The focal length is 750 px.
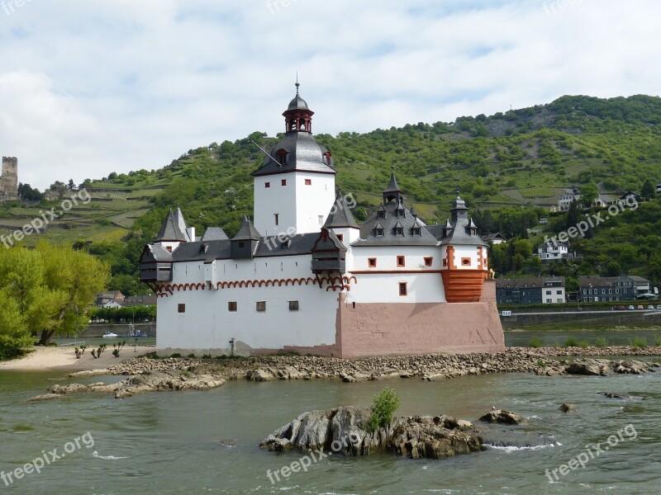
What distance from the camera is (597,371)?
39312 mm

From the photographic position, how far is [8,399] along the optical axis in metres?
33.1

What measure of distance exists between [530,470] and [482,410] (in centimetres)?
836

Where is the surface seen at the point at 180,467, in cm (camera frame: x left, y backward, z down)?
(415, -2075, 610)

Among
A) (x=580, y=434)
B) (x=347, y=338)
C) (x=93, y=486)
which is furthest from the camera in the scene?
(x=347, y=338)

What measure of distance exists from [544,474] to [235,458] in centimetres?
851

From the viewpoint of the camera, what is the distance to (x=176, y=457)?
2191cm

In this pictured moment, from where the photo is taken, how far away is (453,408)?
93.0ft

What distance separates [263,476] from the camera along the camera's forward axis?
19531mm

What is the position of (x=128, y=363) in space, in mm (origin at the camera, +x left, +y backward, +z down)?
(12391, -45938, 7121)

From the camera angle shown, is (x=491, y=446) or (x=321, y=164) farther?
(x=321, y=164)

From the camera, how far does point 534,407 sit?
92.9 feet

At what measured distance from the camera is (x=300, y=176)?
4891 centimetres

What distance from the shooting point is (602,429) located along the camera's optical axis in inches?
950

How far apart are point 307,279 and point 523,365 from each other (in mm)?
13399

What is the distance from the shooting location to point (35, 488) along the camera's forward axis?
19.2m

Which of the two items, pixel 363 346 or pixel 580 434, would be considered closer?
pixel 580 434

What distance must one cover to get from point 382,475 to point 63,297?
40.3 metres

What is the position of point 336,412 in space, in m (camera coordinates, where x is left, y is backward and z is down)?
(-0.19, -23.05, 5.07)

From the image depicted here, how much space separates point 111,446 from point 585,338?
187ft

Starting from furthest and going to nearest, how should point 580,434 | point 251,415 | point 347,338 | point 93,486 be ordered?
point 347,338, point 251,415, point 580,434, point 93,486

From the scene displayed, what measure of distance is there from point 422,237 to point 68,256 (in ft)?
92.5

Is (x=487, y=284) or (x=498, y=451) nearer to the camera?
(x=498, y=451)
